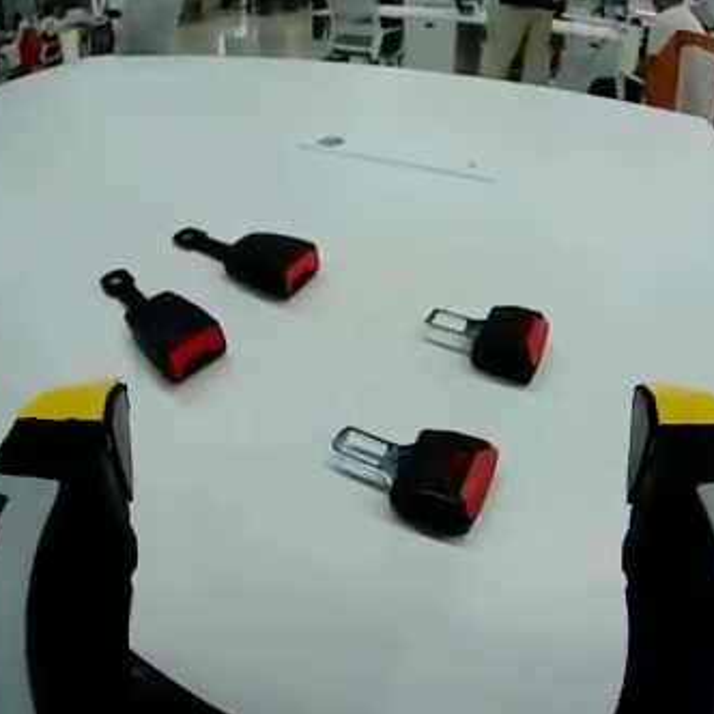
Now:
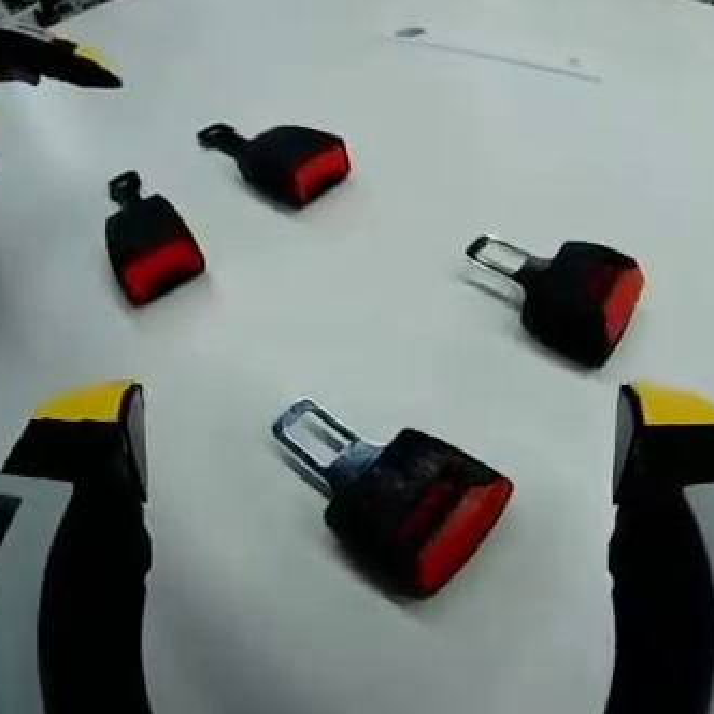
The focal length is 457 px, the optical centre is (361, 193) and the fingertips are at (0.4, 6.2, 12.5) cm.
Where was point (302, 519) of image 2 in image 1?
[363, 505]
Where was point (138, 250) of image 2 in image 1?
[173, 339]
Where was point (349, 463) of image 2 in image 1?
[391, 460]
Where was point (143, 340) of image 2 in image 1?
[189, 408]
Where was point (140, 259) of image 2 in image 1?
[178, 346]
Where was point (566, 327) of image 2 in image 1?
[504, 360]
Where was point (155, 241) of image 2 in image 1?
[187, 332]
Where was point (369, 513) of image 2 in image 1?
[416, 485]
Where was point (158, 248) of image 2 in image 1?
[190, 336]
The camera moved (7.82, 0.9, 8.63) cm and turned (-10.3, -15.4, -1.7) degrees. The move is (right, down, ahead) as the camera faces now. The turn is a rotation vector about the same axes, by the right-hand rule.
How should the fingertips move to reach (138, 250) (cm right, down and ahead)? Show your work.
Match in image 1: (173, 339)
Lens distortion: significant, but it mostly cancels in the depth
Corrected for the turn = (173, 339) rotated by (10.3, 15.4, 1.7) degrees = (307, 242)
Disparity in x = 307 - 138 = 169 px
Pixels from centre = 307 - 361 = -54 px
Depth = (focal length · move right - pixels from centre · move ahead) / disparity = (457 · 7.82 - (-54) · 8.63) / 169 = (3573.74 - (-466.02)) / 169 = 4039.76 / 169 = 23.9 cm
Right of the camera ≈ -12.8 cm
Down from the camera ≈ 3.3 cm
From the fingertips = (right, down, depth) - fingertips = (-12.8, 3.3, 23.9) - (0.4, 6.2, 12.5) = (-13.2, -2.9, 11.4) cm
If I closed now, would that point be between the fingertips? no
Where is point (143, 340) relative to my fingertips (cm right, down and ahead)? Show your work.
Match in image 1: (189, 408)
Lens distortion: significant, but it mostly cancels in the depth
Corrected for the turn = (189, 408) rotated by (10.3, 15.4, 1.7) degrees = (321, 302)
Disparity in x = 321 - 143 = 178 px
Pixels from centre = 321 - 361 = -40 px
Depth = (focal length · move right - pixels from centre · move ahead) / disparity = (457 · 7.82 - (-40) · 8.63) / 178 = (3573.74 - (-345.2)) / 178 = 3918.94 / 178 = 22.0 cm
Right of the camera ≈ -12.0 cm
Down from the camera ≈ 8.1 cm
From the fingertips = (right, down, depth) - fingertips = (-12.0, 8.1, 22.0) - (0.4, 6.2, 12.5) = (-12.4, 1.9, 9.5) cm
If I closed now, would that point be between the fingertips? no
